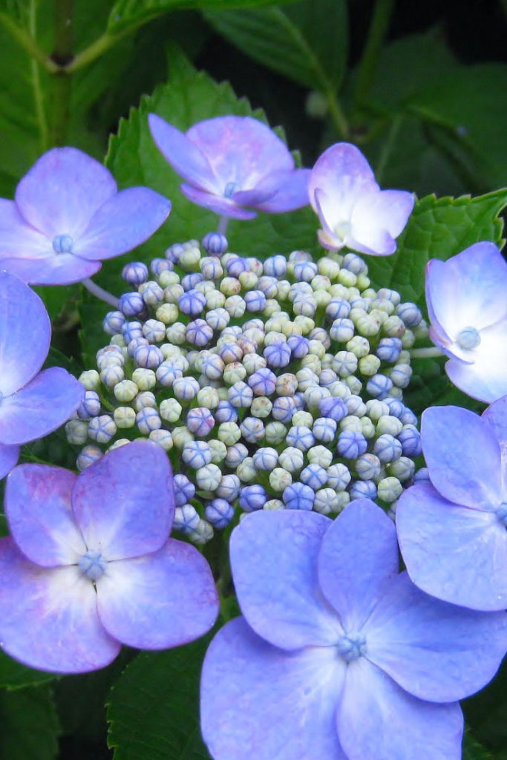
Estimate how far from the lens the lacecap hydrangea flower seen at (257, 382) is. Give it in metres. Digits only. 0.268
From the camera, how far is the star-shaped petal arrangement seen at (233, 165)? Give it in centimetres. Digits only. 31.5
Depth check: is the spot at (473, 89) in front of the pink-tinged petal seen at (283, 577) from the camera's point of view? no
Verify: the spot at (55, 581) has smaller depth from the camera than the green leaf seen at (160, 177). yes
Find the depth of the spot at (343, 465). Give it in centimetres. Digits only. 26.4
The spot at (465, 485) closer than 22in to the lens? yes
